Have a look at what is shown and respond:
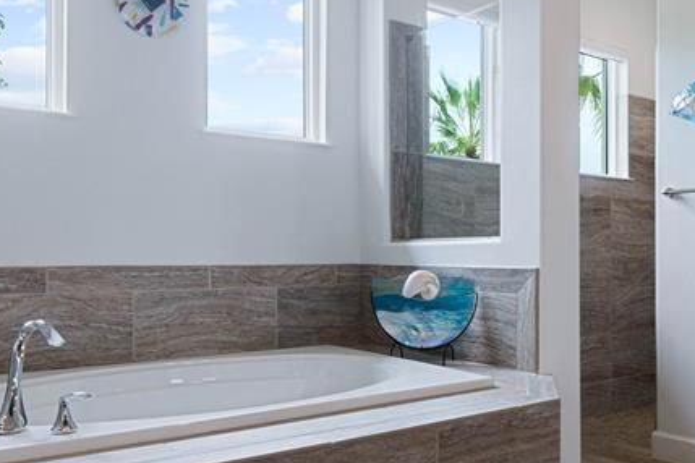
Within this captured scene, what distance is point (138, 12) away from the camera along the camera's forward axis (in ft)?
8.98

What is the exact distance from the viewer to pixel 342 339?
3065 mm

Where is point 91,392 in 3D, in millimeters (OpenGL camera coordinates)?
(-763, -502, -2297)

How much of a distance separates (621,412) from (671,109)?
6.07 feet

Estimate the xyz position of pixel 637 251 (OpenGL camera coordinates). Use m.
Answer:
(1.77, -0.13, -4.12)

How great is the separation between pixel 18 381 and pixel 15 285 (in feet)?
3.03

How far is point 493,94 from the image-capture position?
2.58m

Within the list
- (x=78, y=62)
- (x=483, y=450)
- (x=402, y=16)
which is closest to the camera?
(x=483, y=450)

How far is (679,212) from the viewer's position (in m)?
2.96

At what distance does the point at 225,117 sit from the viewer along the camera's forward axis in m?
2.99

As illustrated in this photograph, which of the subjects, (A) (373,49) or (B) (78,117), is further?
(A) (373,49)

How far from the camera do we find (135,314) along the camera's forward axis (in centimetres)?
267

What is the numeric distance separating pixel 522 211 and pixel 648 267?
7.38 ft

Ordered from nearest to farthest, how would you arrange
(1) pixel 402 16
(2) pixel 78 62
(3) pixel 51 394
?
(3) pixel 51 394, (2) pixel 78 62, (1) pixel 402 16

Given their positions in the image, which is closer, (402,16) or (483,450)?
(483,450)

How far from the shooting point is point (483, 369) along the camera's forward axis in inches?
91.0

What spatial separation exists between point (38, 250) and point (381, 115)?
1.41 meters

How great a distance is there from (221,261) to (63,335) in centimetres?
61

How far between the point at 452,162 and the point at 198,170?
967 millimetres

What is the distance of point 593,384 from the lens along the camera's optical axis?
3.84 meters

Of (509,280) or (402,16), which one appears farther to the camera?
(402,16)

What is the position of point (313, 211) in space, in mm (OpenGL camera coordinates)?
(-121, 76, -3081)

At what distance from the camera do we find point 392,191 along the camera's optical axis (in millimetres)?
3046
